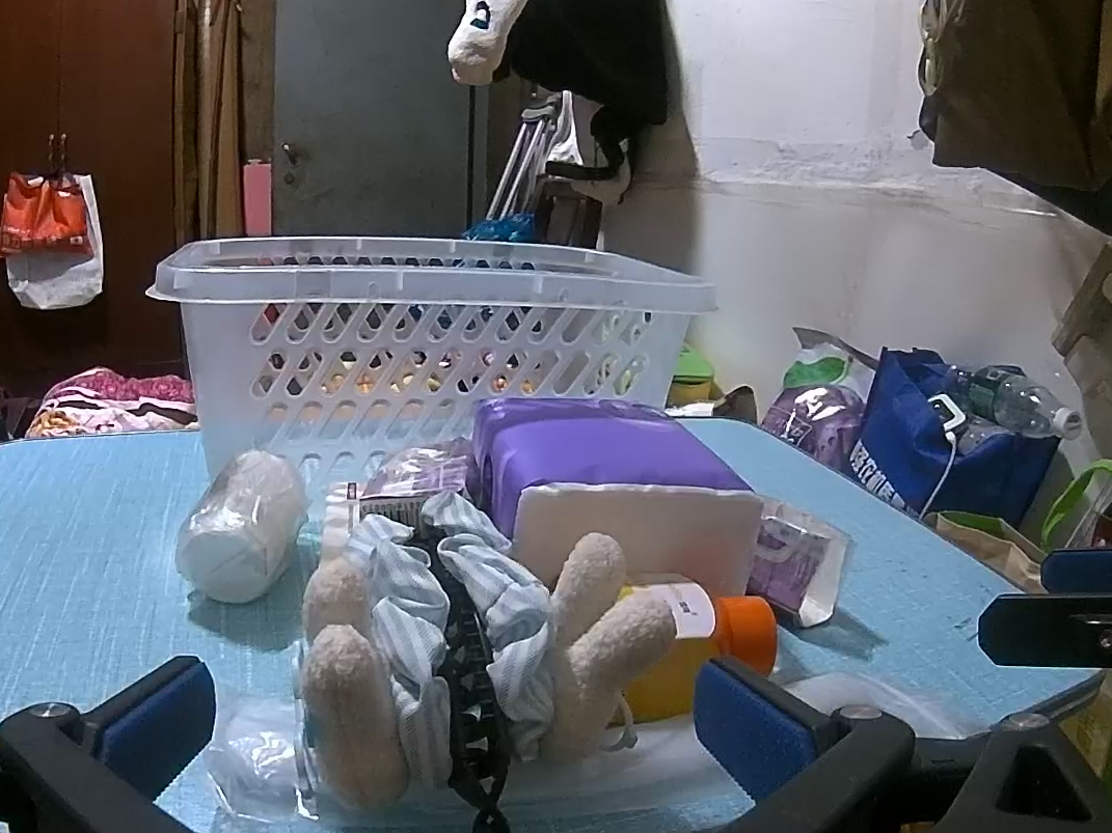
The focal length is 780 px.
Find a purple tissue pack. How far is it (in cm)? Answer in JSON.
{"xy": [609, 470], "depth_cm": 28.1}
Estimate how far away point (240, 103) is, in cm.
248.5
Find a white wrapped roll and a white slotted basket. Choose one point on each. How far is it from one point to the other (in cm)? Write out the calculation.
White wrapped roll: pixel (243, 526), depth ≈ 29.7 cm
White slotted basket: pixel (443, 334), depth ≈ 35.2 cm
Difference across the image ≈ 11.6 cm
Depth difference = 35.2 - 29.7 = 5.5 cm
Straight-line distance = √(difference across the image² + depth difference²) = √(11.6² + 5.5²) = 12.8 cm
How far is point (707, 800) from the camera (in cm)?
22.2
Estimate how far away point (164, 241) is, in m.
2.264
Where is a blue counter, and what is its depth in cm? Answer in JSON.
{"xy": [59, 542], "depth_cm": 34.7}
